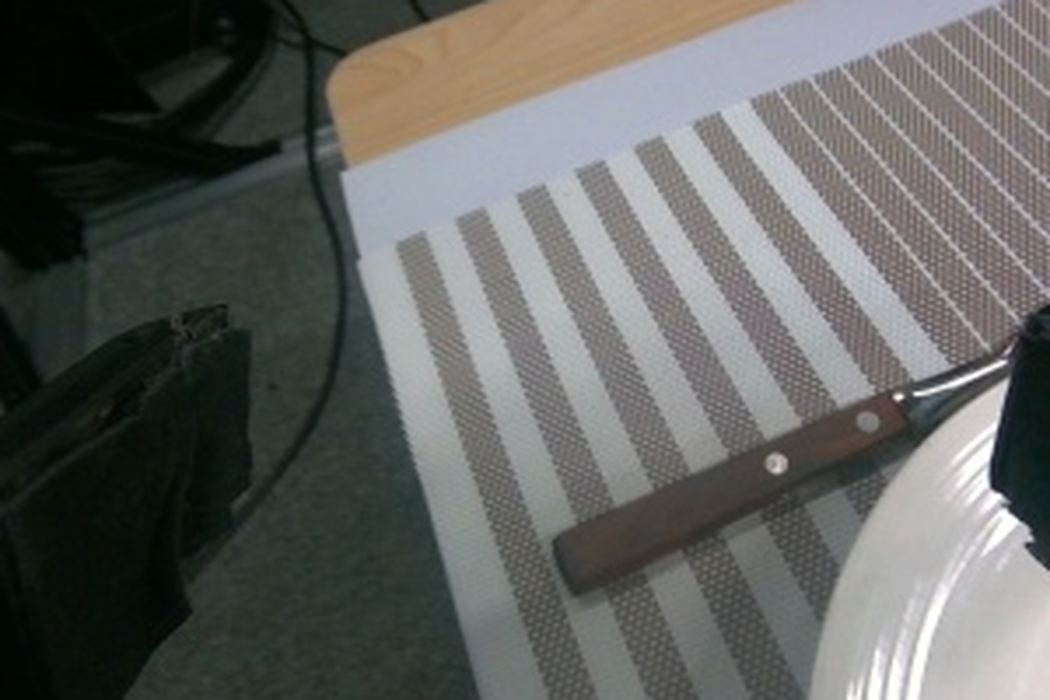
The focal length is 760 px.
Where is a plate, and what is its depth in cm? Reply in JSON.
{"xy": [967, 642], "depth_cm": 15.2}
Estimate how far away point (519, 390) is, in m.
0.23
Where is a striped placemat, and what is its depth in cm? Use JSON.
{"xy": [803, 250], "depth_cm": 23.7}
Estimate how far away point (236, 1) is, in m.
1.27
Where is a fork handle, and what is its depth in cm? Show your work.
Pixel: (659, 523)
Opposite edges: (560, 568), (906, 416)
Size in pixels = sqrt((906 - 560)^2 + (568 - 416)^2) = 378 px
Real size ≈ 9.8 cm
Distance from the camera = focal length * real size / size in pixels = 760 * 9.8 / 378 = 19.7 cm
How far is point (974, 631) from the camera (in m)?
0.15
